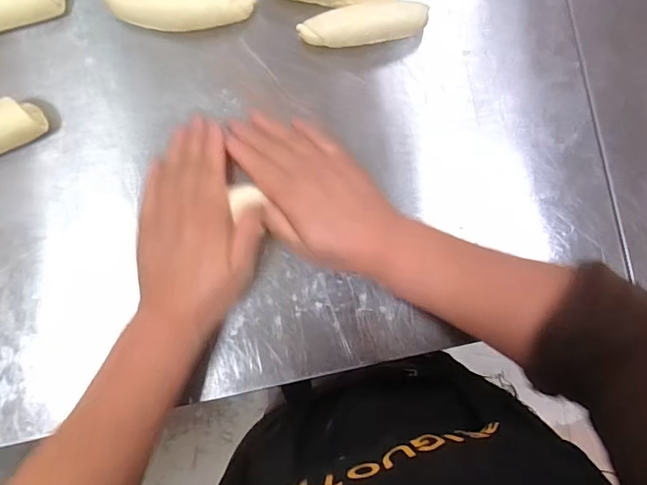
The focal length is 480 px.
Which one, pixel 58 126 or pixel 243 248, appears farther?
pixel 58 126

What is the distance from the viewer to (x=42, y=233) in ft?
1.31

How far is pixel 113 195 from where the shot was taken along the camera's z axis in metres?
0.40

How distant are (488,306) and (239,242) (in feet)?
0.61

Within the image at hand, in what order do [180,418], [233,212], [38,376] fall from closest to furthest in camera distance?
[233,212] → [38,376] → [180,418]

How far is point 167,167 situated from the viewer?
388mm

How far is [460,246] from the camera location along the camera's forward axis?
342mm

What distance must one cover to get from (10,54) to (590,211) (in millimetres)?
508

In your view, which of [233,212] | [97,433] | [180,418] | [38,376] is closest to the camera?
[97,433]

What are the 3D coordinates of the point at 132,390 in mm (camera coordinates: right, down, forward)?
(-119, 93, 324)

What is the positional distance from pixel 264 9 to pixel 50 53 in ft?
0.58

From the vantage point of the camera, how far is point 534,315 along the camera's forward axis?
12.10 inches

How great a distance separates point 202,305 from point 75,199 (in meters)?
0.14

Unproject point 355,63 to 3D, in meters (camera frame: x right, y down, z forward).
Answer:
(0.030, -0.161, 0.418)

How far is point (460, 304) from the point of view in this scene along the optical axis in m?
0.34

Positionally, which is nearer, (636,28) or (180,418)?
(636,28)

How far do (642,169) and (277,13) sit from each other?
1.183 feet

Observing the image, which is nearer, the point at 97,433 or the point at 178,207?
the point at 97,433

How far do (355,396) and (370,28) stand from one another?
0.31 m

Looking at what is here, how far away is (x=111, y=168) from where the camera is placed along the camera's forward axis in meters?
0.40

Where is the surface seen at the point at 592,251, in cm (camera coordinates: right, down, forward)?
(24.4, 0.8, 40.6)

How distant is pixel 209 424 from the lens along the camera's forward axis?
126.1cm

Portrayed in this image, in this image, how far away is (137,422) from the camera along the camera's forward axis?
316mm
